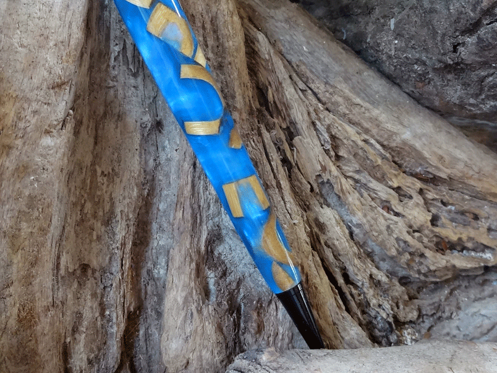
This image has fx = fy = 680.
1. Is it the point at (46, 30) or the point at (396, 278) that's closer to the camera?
the point at (46, 30)
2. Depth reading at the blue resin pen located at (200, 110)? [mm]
211 mm
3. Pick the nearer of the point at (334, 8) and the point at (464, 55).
the point at (464, 55)
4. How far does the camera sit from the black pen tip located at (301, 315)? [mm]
211 mm
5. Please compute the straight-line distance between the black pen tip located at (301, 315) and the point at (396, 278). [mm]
46 mm
